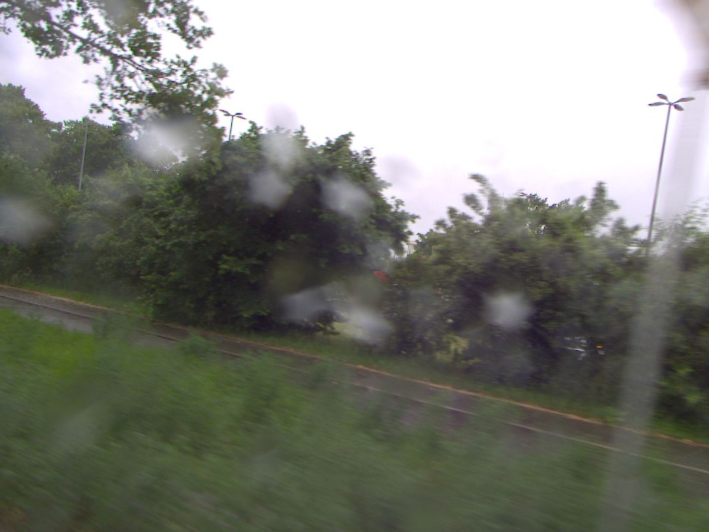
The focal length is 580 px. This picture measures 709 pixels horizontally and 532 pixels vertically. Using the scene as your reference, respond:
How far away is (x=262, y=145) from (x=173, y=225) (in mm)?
4669

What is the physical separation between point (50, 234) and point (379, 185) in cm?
1275

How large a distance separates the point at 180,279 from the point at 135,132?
11.2 feet

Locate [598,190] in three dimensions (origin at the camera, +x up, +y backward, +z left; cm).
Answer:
(140, -1068, -465)

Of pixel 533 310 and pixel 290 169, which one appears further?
pixel 290 169

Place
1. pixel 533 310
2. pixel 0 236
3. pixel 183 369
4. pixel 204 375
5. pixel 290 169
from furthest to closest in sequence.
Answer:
1. pixel 0 236
2. pixel 290 169
3. pixel 533 310
4. pixel 183 369
5. pixel 204 375

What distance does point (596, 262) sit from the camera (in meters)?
9.91

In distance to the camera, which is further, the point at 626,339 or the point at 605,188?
the point at 605,188

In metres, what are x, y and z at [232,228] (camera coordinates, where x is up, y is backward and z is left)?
(0.84, -14.27, 2.81)

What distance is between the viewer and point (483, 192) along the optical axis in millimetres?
11817

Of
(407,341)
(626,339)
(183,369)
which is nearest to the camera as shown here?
(183,369)

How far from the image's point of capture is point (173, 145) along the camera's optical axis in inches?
523

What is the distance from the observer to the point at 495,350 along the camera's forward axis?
10.9m

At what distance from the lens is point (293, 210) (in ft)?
48.5

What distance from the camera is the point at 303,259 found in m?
13.9

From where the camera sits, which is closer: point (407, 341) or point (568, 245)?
point (568, 245)

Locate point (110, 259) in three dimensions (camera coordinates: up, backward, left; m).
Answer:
(0.16, -18.61, 7.19)

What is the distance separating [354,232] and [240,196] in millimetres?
2653

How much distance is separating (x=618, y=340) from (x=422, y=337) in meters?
4.66

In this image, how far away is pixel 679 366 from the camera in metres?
8.40

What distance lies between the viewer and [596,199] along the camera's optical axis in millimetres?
10626

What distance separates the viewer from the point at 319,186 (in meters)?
13.6

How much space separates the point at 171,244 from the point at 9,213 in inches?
296
